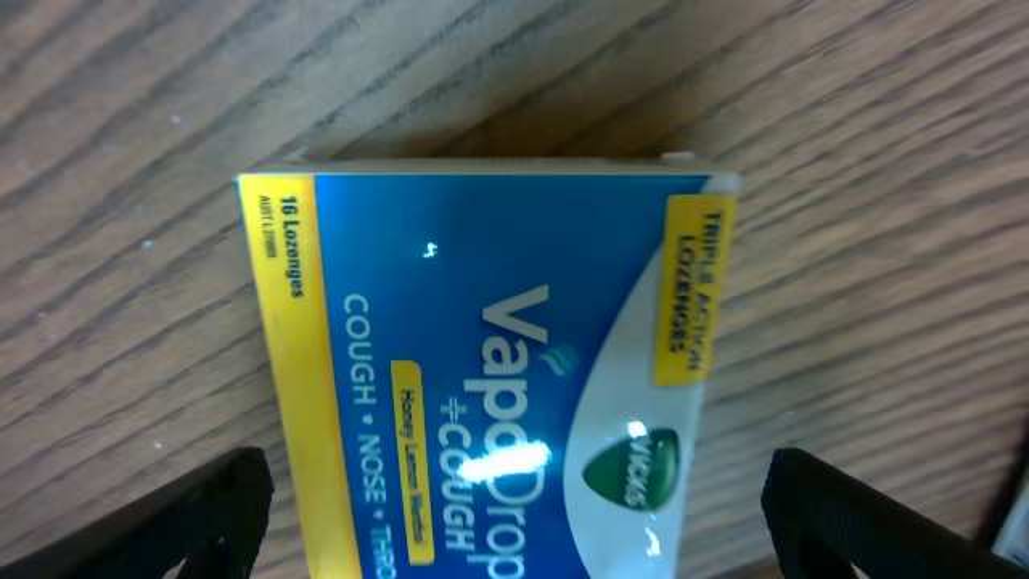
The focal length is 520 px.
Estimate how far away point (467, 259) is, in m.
0.086
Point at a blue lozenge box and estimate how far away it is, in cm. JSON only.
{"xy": [491, 290], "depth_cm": 8.8}
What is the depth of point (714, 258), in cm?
8.7
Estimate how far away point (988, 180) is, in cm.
11.3
